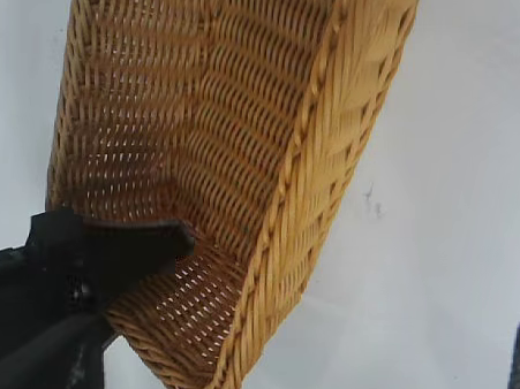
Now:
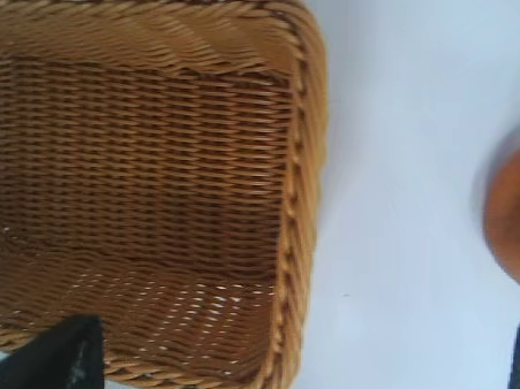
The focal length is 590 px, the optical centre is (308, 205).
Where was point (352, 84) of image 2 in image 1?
out of view
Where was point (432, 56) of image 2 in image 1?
out of view
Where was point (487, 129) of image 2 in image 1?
out of view
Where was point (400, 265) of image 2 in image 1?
out of view
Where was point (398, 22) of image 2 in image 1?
out of view
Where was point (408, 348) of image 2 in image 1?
out of view
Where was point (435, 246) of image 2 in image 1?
out of view
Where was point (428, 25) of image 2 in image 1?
out of view
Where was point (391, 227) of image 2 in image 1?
out of view
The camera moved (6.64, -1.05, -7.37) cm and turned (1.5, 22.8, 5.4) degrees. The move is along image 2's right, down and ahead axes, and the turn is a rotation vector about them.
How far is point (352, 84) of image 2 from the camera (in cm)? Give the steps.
In image 1: out of view, so can't triangulate
Depth by eye ~ 32.4 cm
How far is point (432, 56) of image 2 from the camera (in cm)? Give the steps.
In image 1: out of view, so can't triangulate
Depth by eye ~ 31.2 cm
